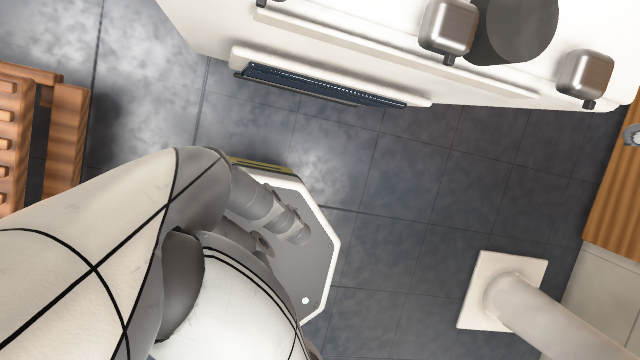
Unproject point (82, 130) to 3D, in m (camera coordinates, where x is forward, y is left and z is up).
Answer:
(0.909, 0.577, 0.120)

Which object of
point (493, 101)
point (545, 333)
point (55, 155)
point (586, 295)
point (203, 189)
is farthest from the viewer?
point (586, 295)

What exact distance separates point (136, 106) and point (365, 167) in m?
0.766

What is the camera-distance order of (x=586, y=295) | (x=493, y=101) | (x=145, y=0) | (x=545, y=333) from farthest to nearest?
(x=586, y=295)
(x=545, y=333)
(x=145, y=0)
(x=493, y=101)

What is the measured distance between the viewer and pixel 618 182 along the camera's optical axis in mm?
1528

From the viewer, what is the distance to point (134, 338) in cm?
6.4

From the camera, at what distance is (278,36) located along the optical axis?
52.0 centimetres

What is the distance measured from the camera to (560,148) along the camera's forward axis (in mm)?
1537

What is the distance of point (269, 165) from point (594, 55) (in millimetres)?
917

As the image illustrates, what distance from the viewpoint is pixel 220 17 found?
48.4cm

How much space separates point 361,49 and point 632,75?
337mm

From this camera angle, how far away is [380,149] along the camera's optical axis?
1.341 meters

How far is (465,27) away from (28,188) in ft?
4.096

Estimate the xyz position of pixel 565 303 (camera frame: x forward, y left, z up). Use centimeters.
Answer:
(171.1, -112.2, -56.4)

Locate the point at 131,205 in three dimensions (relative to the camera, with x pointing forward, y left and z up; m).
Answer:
(0.079, 0.040, -0.005)

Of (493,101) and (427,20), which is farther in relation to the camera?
(493,101)

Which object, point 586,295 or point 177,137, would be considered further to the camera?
point 586,295

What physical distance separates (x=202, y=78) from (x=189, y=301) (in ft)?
3.820

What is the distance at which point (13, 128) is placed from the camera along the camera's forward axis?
67.8cm

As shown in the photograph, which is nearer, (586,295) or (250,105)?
(250,105)

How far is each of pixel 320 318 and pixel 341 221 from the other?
394 millimetres

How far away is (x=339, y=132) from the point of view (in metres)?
1.290

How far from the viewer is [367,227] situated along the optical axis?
4.590 ft
